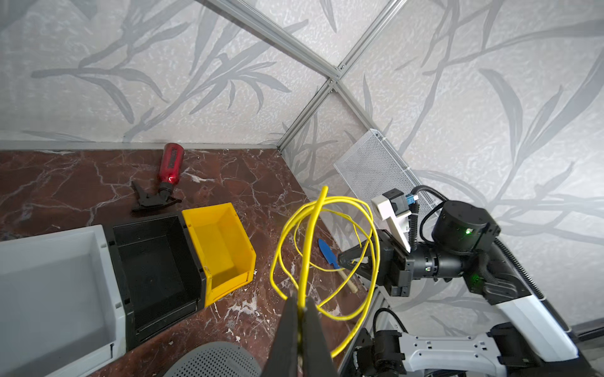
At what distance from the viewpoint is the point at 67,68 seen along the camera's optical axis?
37.0 centimetres

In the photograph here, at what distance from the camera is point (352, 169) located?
0.833 meters

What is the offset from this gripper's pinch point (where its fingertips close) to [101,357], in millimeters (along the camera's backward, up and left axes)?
(-195, -166, 272)

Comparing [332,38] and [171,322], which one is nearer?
[171,322]

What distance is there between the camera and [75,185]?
16.15 inches

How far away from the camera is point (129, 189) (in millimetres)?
470

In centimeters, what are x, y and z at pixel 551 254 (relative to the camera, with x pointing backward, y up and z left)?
(-59.1, -17.6, -70.3)

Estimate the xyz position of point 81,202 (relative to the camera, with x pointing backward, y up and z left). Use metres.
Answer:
(-0.402, -0.027, 0.417)

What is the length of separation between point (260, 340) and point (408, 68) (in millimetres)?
868

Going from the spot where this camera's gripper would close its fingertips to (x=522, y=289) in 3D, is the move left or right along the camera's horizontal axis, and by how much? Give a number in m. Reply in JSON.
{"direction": "right", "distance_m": 0.337}

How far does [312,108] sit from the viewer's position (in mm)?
910

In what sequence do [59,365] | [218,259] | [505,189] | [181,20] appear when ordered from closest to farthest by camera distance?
[59,365]
[181,20]
[218,259]
[505,189]

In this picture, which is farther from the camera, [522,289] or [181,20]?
[181,20]

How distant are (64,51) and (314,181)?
79.8 cm

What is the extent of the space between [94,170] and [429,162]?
91.9 centimetres

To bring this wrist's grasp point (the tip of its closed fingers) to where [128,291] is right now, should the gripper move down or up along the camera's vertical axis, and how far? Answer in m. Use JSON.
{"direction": "down", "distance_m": 0.094}

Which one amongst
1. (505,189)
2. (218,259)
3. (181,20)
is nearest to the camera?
(181,20)

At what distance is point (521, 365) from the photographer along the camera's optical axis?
0.400 meters

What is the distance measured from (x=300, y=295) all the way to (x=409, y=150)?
30.88 inches

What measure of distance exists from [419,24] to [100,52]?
0.845 metres

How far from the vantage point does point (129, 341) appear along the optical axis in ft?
1.023

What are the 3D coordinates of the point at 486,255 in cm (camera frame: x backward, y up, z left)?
(-33.0, -9.9, -29.0)

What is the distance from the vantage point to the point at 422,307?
0.802 meters

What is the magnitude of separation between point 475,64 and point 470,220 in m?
0.565

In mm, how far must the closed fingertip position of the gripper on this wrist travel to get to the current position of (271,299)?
508

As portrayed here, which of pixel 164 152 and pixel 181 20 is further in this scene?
pixel 164 152

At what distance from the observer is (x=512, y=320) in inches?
13.46
